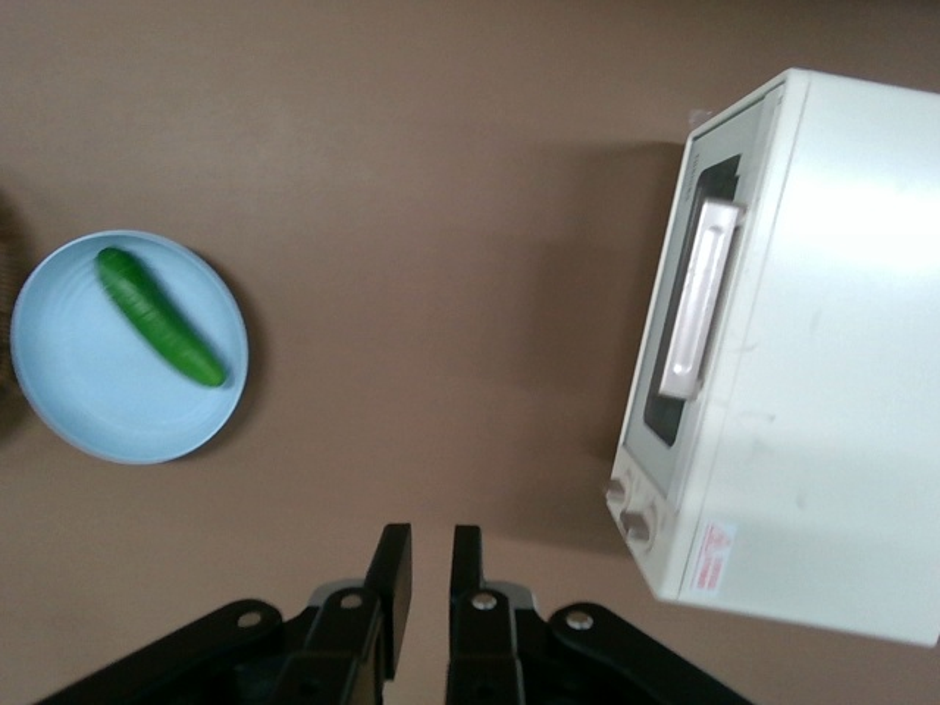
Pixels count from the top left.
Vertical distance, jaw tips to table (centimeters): 42
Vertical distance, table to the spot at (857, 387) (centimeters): 21
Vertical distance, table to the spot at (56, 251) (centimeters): 3
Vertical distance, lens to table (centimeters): 57
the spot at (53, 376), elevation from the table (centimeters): 2
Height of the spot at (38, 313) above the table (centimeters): 2
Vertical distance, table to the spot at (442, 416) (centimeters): 0
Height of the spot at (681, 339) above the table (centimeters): 19
